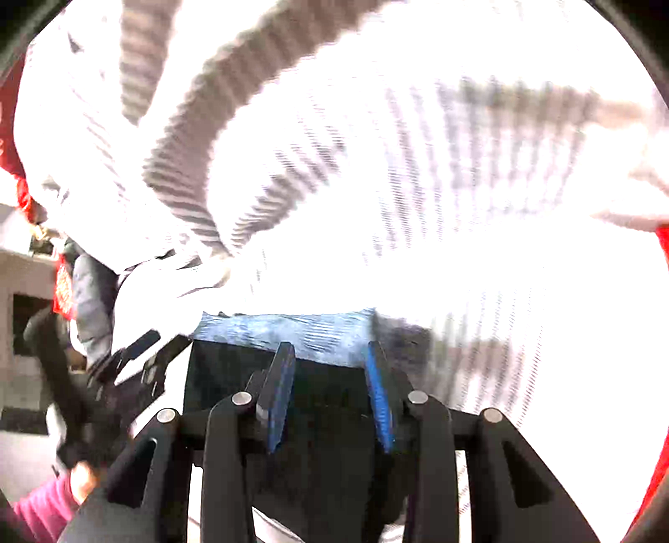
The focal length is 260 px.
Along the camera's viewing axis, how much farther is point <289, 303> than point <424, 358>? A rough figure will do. About 9 cm
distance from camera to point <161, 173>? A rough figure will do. About 19 cm
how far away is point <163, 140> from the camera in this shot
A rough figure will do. About 14 cm
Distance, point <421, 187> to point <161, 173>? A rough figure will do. About 22 cm
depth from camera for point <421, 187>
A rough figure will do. About 15 cm
